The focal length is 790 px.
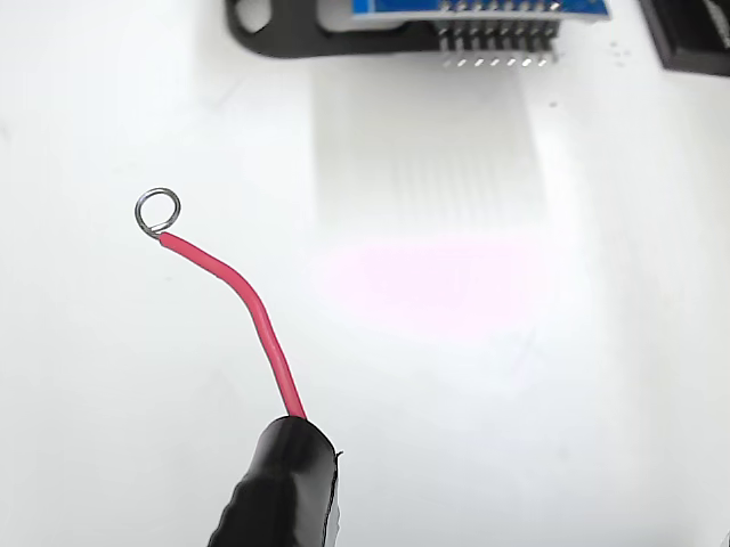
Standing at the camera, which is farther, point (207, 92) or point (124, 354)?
point (207, 92)

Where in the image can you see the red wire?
(253, 300)

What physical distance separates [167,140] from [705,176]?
0.23m

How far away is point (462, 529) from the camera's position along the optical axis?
0.25 meters

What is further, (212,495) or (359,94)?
(359,94)

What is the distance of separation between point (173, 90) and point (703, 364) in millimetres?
252

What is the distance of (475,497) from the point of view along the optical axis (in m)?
0.26

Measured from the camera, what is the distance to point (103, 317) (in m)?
0.28

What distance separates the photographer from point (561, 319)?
0.28m

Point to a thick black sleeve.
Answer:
[286, 484]

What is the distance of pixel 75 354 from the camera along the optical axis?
27.7 cm

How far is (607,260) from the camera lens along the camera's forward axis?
297 millimetres

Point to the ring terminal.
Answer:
(157, 210)

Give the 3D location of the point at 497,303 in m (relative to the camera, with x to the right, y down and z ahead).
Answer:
(0.041, 0.010, 0.288)

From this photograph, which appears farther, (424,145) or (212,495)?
(424,145)

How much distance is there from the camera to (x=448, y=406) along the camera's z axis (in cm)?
27.1

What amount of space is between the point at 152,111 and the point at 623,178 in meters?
0.20

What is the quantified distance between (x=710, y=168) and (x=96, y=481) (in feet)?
0.93

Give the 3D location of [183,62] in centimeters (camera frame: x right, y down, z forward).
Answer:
(-9.4, -9.9, 33.9)

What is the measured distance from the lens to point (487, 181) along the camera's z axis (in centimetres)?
31.1
